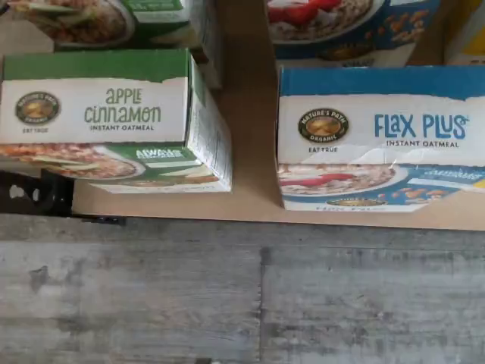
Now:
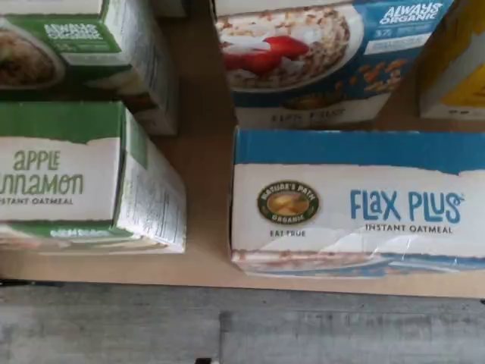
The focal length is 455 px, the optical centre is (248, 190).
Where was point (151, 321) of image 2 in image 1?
[201, 255]
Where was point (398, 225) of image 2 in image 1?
[413, 141]
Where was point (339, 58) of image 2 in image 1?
[368, 10]
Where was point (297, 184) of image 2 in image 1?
[330, 111]
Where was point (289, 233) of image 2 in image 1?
[324, 149]
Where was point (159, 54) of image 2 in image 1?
[209, 13]
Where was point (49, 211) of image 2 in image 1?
[135, 135]
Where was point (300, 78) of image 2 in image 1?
[333, 29]
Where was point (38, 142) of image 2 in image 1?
[124, 82]
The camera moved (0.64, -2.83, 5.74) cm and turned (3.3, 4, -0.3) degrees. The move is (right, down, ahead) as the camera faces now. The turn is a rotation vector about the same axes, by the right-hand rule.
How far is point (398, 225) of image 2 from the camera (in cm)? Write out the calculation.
Match in image 1: (413, 141)
Lens distortion: small
With the camera's turn undone = (413, 141) rotated by (-3.3, -4, 0.3) degrees = (377, 169)
Parallax in y = 169 - 225 = -56 px
Pixels from centre = 169 - 190 = -21 px
Depth = (focal length * move down - pixels from centre * move ahead) / parallax = (455 * (-2.83) - (-21) * 5.74) / (-56) = (-1287.65 - (-120.54)) / (-56) = -1167.11 / (-56) = 20.8 cm
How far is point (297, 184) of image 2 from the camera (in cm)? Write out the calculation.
Match in image 1: (330, 111)
Lens distortion: small
With the camera's turn undone = (330, 111) rotated by (-3.3, -4, 0.3) degrees = (297, 139)
Parallax in y = 139 - 184 = -45 px
Pixels from centre = 139 - 190 = -51 px
Depth = (focal length * move down - pixels from centre * move ahead) / parallax = (455 * (-2.83) - (-51) * 5.74) / (-45) = (-1287.65 - (-292.74)) / (-45) = -994.91 / (-45) = 22.1 cm
